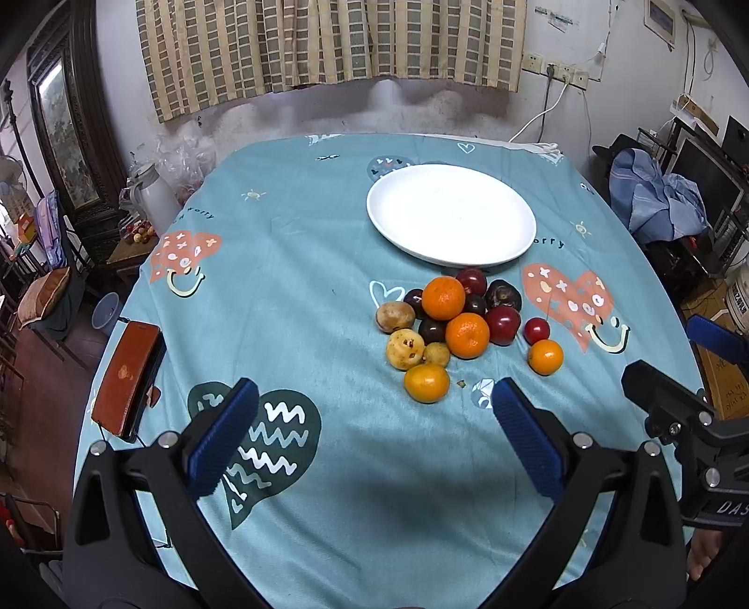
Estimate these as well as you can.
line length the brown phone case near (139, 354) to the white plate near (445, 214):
47.3cm
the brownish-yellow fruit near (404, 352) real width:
3.5cm
